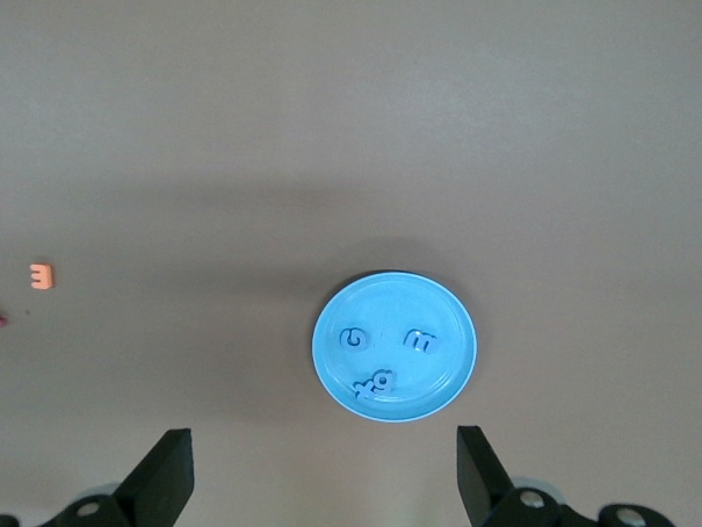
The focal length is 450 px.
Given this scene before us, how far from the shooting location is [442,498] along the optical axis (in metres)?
0.621

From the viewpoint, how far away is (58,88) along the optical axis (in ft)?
1.660

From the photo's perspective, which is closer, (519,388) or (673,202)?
(673,202)

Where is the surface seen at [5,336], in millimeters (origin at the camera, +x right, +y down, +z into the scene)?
(-457, 96, 590)

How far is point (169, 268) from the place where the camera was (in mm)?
554

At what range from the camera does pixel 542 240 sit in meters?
0.521

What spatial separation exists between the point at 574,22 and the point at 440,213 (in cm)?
23.7

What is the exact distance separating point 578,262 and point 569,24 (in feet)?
0.844

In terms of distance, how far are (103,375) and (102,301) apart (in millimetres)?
107

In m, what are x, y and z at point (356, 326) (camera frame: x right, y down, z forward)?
(0.007, 0.078, 0.555)

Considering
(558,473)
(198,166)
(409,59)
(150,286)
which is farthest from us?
(558,473)

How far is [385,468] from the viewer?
612 millimetres

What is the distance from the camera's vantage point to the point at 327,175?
51.5cm

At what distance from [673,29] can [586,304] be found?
304 millimetres

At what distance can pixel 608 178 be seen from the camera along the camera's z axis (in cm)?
49.9

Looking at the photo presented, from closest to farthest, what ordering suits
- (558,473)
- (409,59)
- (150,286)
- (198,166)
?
(409,59)
(198,166)
(150,286)
(558,473)

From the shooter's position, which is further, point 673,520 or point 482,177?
point 673,520

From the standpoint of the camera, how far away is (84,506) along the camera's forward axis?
0.334ft

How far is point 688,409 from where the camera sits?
22.24 inches

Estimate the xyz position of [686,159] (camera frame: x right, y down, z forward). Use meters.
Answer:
(0.370, -0.115, 0.489)

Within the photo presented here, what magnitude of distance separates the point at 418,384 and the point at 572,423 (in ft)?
0.695

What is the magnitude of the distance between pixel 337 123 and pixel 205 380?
1.206 ft

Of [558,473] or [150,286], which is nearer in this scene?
[150,286]
